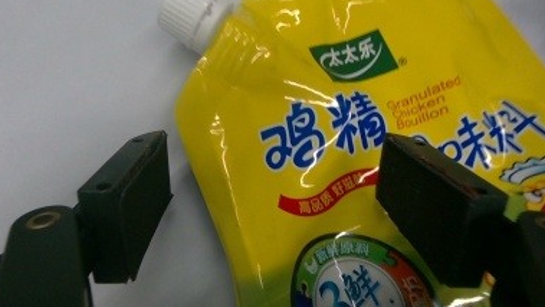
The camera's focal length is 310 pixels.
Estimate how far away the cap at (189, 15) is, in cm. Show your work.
Real size ≈ 2.1 cm
Edges: (162, 2), (216, 29)
Size in pixels = √((216 − 162)² + (29 − 2)²) = 60 px
Depth = focal length × real size / size in pixels = 310 × 2.1 / 60 = 10.8 cm
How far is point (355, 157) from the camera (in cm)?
10.9
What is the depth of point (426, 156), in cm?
7.7
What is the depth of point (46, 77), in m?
0.121
